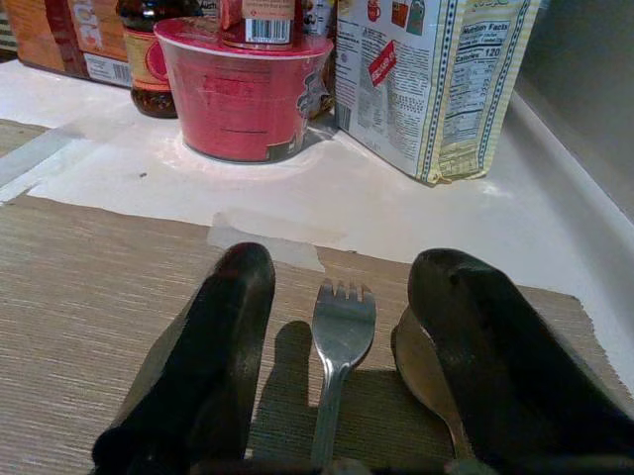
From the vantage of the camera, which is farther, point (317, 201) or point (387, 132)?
point (387, 132)

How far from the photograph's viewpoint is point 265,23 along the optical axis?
251 mm

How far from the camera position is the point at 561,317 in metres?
0.197

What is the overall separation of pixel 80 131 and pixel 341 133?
0.219 metres

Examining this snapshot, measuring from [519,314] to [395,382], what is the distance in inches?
3.93

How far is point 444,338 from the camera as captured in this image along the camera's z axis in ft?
0.286

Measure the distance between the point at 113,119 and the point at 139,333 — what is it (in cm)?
25.4

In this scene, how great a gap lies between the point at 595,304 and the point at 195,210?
0.743ft

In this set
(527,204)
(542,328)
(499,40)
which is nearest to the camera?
(542,328)

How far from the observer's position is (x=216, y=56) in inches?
9.90

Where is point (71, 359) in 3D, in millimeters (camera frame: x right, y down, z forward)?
(-93, 47, 152)

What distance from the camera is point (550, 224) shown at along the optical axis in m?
0.269

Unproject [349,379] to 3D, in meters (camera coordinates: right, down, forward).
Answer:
(0.013, 0.057, 0.157)

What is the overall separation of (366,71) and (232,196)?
14.8 cm

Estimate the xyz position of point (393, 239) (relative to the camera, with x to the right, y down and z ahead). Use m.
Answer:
(0.047, 0.003, 0.241)

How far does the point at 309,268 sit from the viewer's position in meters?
0.210

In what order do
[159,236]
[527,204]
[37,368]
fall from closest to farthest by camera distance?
[37,368], [159,236], [527,204]

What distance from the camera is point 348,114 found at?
35.5 cm

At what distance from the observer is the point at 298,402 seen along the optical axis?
0.147 meters

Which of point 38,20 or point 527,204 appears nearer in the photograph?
point 527,204

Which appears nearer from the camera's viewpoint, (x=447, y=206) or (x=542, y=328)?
(x=542, y=328)

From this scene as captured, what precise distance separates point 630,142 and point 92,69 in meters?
0.462

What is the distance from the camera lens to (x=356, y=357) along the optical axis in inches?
5.78
